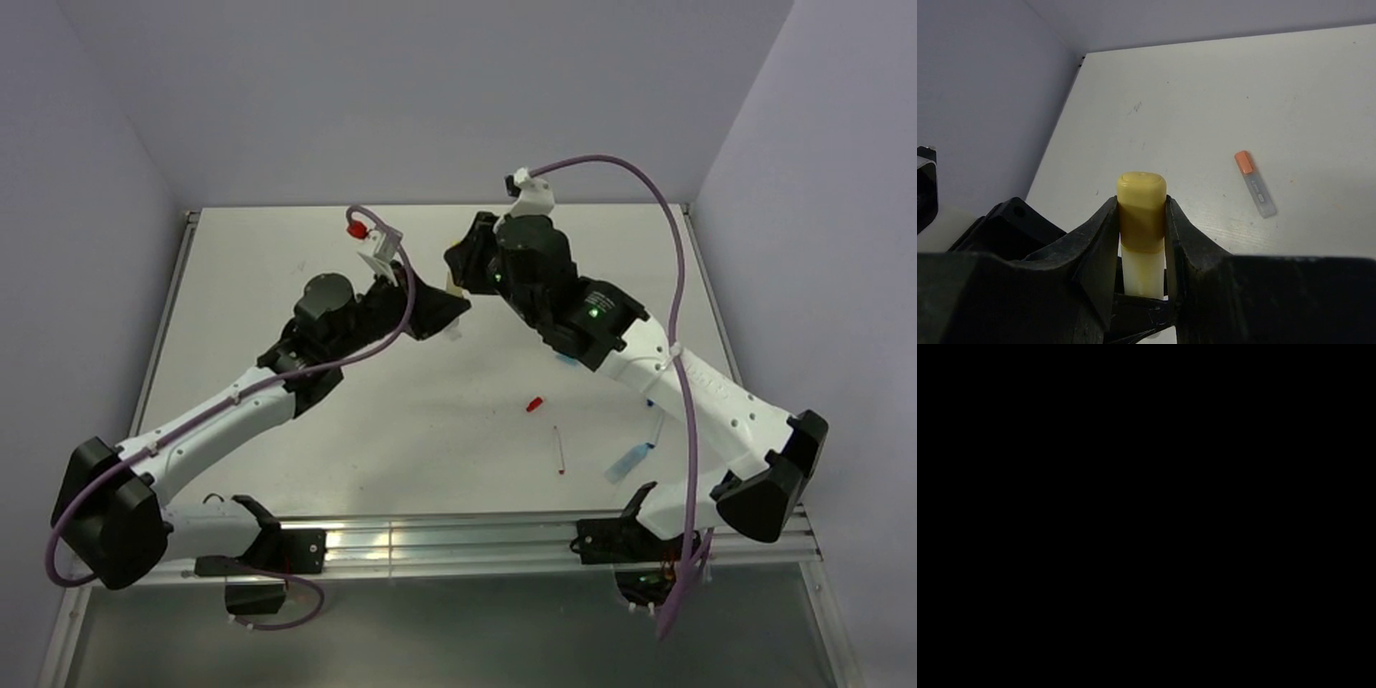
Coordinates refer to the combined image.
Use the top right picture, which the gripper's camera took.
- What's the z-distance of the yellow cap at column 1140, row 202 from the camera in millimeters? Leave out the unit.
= 131
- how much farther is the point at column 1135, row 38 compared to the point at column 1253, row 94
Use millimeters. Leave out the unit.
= 167
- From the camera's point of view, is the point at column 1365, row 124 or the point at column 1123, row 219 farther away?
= point at column 1365, row 124
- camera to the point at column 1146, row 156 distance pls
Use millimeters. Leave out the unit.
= 590
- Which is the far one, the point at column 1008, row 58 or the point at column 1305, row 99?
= point at column 1008, row 58
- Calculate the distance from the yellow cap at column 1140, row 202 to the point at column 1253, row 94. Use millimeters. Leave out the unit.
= 467
